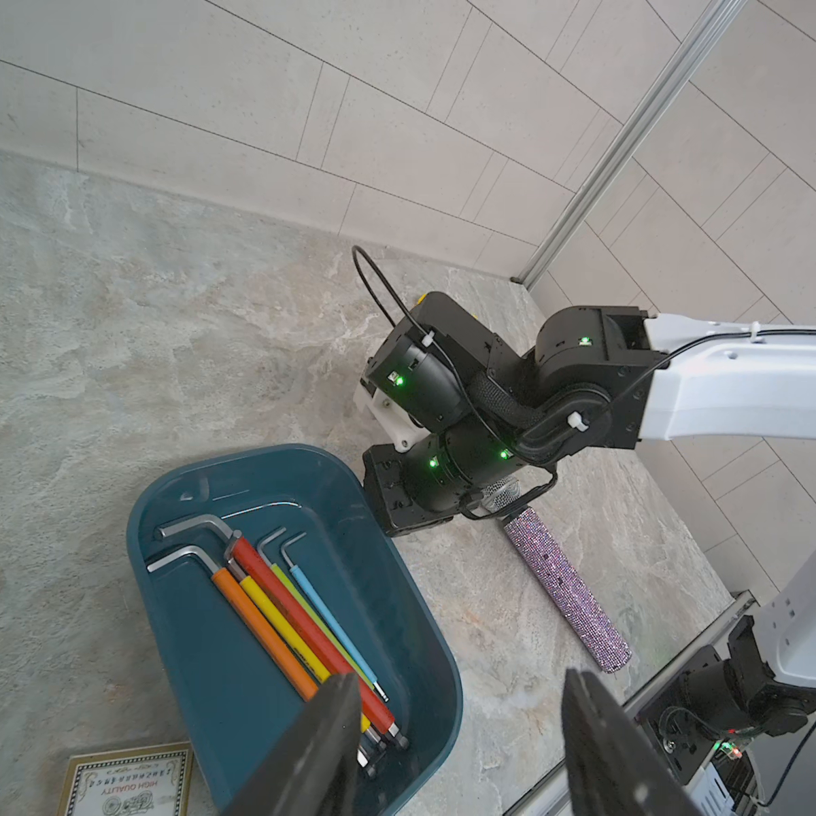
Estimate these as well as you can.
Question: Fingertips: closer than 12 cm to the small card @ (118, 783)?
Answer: No.

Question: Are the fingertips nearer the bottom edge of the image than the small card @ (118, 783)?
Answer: No.

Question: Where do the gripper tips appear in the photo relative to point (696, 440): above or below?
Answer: Below.

